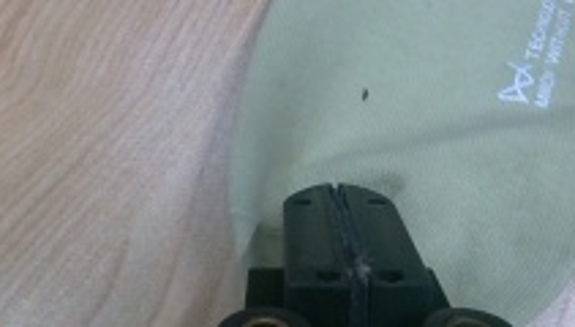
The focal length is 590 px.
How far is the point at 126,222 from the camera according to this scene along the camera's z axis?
114 mm

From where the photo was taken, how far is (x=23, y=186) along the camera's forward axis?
116mm

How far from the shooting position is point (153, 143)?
0.401 feet

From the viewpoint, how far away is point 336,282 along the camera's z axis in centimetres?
7.4

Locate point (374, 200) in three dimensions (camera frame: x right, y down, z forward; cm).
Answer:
(1.4, 0.6, 9.6)

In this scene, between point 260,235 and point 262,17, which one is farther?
point 262,17

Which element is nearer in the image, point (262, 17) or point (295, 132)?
point (295, 132)

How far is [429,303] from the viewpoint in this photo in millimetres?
74

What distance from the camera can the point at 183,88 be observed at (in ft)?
0.422

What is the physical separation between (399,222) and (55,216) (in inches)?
2.62

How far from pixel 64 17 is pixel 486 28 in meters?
0.095

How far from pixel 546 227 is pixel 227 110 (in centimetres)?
6.9

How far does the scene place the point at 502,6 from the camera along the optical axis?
140 mm

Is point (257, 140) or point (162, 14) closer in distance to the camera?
point (257, 140)

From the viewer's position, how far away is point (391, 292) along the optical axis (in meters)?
0.073

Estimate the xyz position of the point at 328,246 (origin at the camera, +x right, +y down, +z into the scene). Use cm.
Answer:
(0.6, 1.2, 8.2)

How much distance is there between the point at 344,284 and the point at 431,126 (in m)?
0.046

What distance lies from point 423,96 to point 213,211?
4.5cm

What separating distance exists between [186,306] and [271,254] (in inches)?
0.80

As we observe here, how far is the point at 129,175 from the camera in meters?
0.118

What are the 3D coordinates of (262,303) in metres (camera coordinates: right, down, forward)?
(-0.003, 0.019, 0.080)
